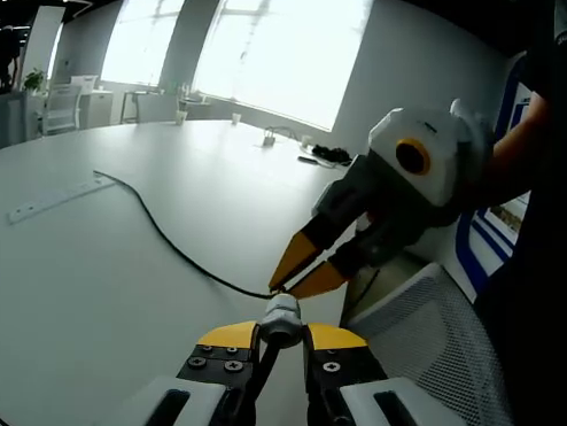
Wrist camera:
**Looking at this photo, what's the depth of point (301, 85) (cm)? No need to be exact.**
Approximately 232 centimeters

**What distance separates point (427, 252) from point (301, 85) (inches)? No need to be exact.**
Approximately 87 inches

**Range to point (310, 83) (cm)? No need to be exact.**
Approximately 228 centimeters

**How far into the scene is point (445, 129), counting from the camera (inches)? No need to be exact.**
Approximately 5 inches

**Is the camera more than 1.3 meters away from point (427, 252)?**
Yes

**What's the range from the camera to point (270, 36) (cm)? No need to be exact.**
Approximately 222 centimeters

